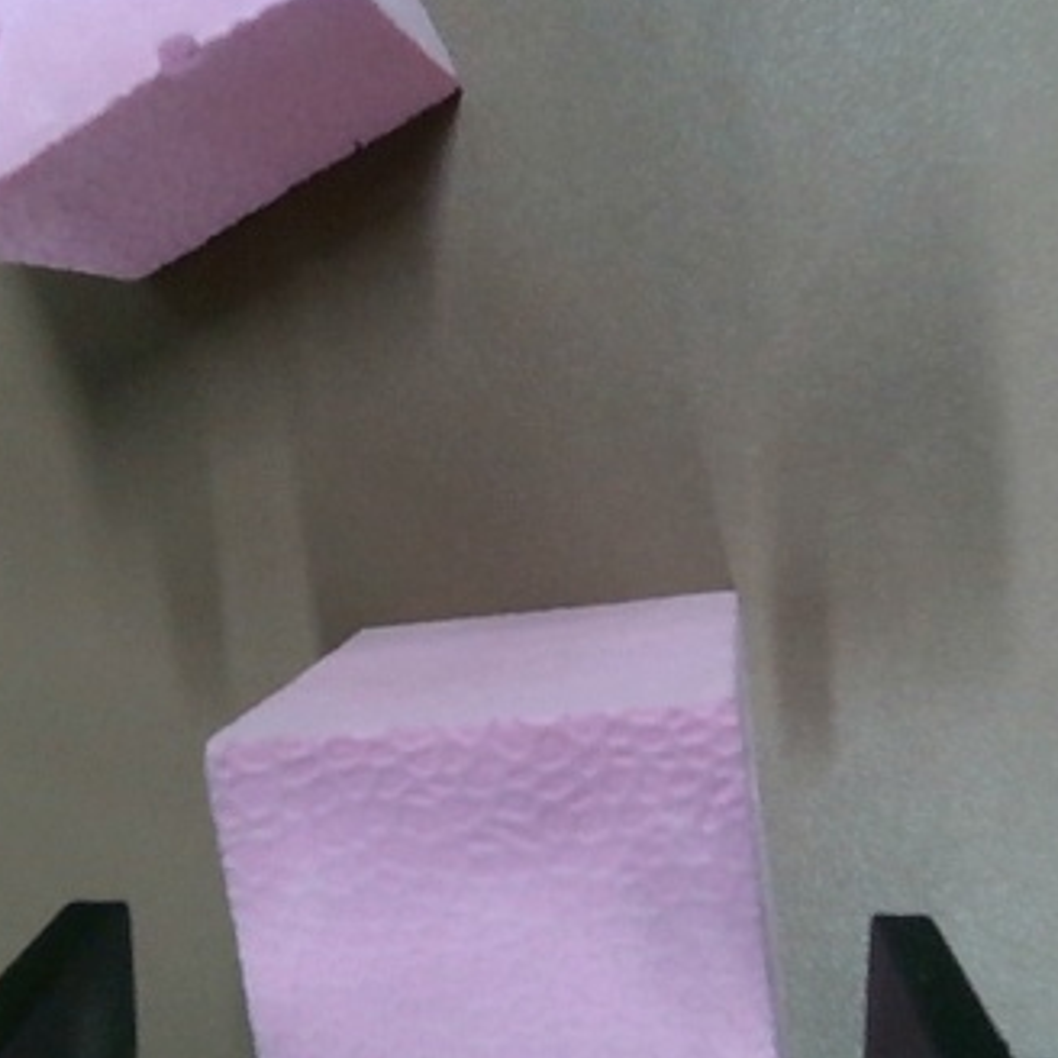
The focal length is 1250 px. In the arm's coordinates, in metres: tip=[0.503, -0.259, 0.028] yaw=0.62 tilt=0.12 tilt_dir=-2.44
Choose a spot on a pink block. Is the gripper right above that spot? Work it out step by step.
Pink block: pixel (504, 946)
Where the gripper would land: (502, 980)
Error right in the picture ≈ 0.005 m
Error up in the picture ≈ 0.017 m
Picture right, in the arm's axes = (cos(yaw), sin(yaw)) = (cos(0.62), sin(0.62)) = (0.814, 0.581)
Picture up, in the arm's axes = (-sin(yaw), cos(yaw)) = (-0.581, 0.814)
Move = error right × picture right + error up × picture up = 0.005 × (0.814, 0.581) + 0.017 × (-0.581, 0.814) = (-0.006, 0.017) m
Goal = tip + move = (0.503, -0.259) + (-0.006, 0.017) = (0.497, -0.242) m
Length of the move = √((-0.006)² + 0.017²) = 0.018 m
Lined up (within 0.02 m)? 0.018 < 0.02, so yes
